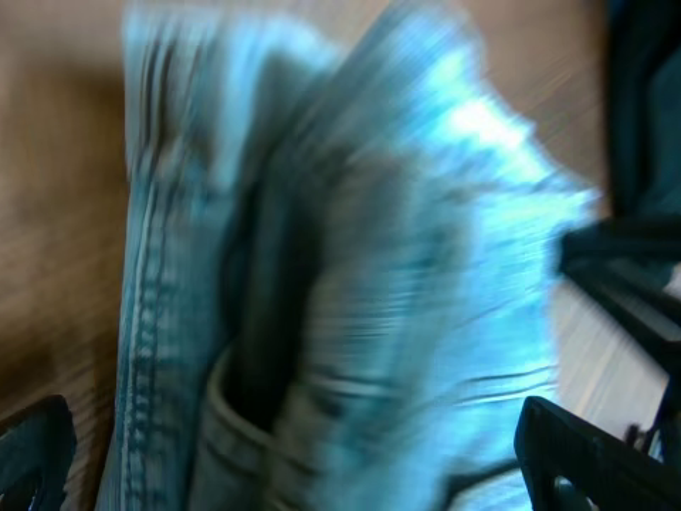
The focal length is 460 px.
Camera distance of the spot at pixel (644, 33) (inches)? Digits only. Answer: 14.3
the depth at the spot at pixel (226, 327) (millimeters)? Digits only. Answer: 125
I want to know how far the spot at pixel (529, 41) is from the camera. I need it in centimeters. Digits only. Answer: 28.6
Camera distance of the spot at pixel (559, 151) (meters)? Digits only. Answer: 0.323
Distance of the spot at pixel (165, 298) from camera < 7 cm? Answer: no
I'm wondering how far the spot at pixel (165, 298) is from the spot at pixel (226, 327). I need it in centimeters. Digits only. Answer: 1.8
